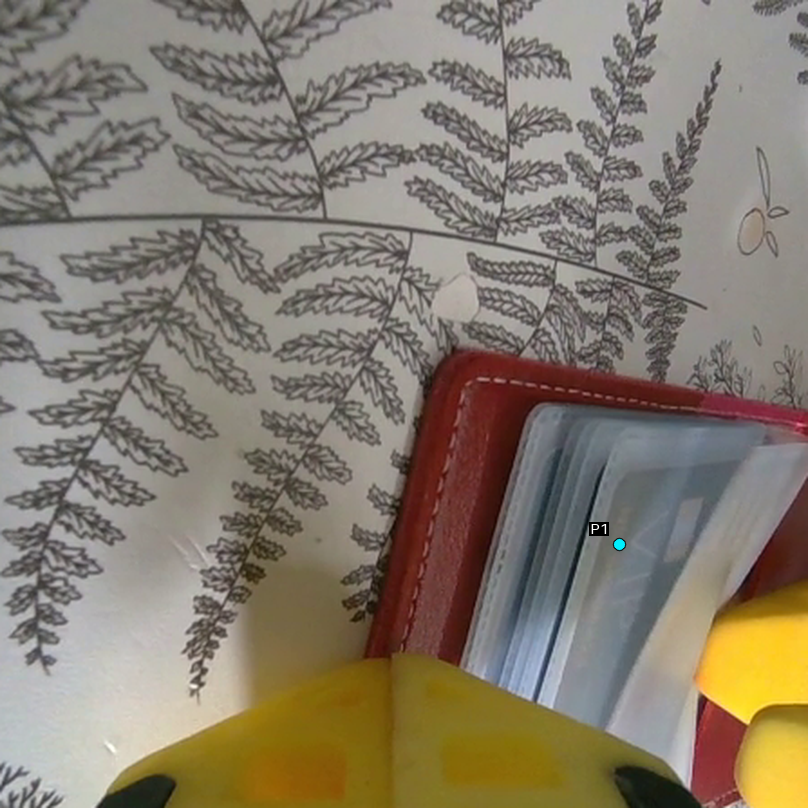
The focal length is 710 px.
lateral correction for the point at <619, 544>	right
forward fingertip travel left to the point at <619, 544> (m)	0.02
